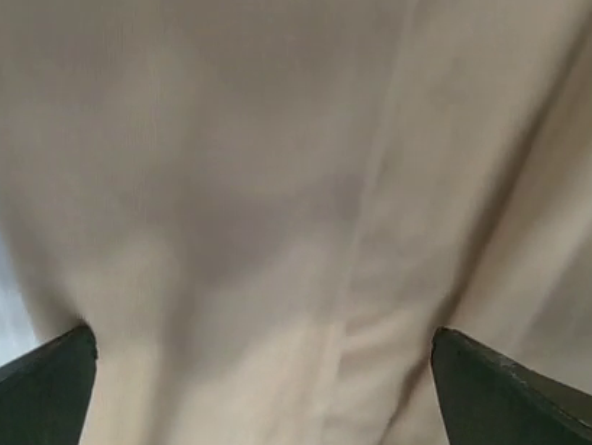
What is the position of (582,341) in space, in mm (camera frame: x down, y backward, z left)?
(42, -197, -100)

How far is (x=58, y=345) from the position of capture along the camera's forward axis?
0.399 feet

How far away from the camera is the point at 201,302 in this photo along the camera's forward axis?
0.15 metres

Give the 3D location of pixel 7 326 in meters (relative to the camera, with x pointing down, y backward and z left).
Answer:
(0.029, -0.148, 0.080)

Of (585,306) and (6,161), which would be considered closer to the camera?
(6,161)

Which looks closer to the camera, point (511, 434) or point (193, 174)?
point (511, 434)

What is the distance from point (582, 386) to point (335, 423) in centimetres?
9.7

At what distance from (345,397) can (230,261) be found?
7.9cm

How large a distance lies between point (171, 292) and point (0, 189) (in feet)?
0.16

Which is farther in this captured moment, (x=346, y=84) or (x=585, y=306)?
(x=585, y=306)

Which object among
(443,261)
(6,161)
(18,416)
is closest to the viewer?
(18,416)

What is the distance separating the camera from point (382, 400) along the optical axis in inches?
7.91

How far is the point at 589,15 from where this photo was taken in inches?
5.03

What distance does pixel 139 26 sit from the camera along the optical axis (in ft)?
0.36

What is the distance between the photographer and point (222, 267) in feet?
0.48

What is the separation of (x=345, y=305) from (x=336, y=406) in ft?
0.17

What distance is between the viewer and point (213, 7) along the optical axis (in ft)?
0.36

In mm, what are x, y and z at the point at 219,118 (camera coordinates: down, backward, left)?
(-22, -123, 17)

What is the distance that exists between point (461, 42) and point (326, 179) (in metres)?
0.04

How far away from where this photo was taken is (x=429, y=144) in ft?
0.45

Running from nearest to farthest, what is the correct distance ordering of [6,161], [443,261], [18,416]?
[18,416] < [6,161] < [443,261]

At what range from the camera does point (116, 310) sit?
0.15 m

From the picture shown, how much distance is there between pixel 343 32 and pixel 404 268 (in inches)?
2.79
